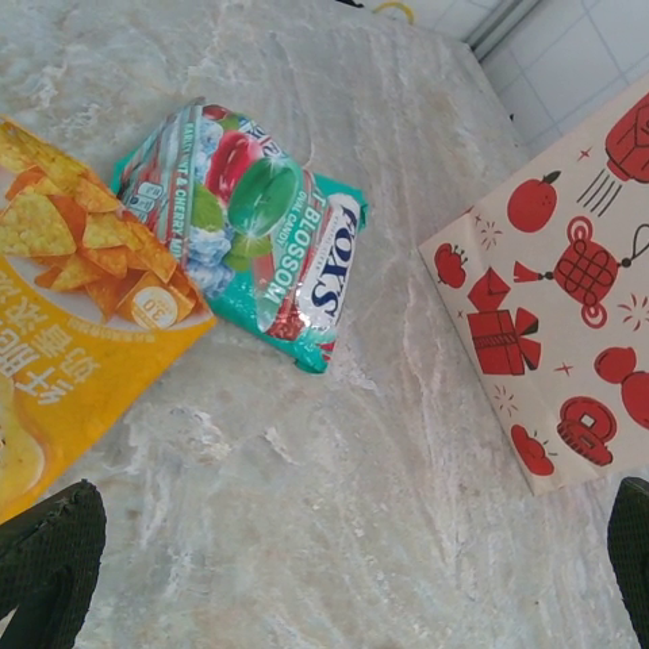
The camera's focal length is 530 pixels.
With pixel rows counted downward from the top edge, which has the larger row number, the teal candy packet at 256,230 or the yellow-orange chip packet at 14,337?
the yellow-orange chip packet

Project the centers of the yellow-orange chip packet at 14,337 and the teal candy packet at 256,230 onto the image's horizontal axis. Which end of the resulting interval, left or right, comes from the teal candy packet at 256,230?
right

If you stood behind the camera looking the way it points, which hand would be on the side of the yellow-orange chip packet at 14,337: left or right?
left

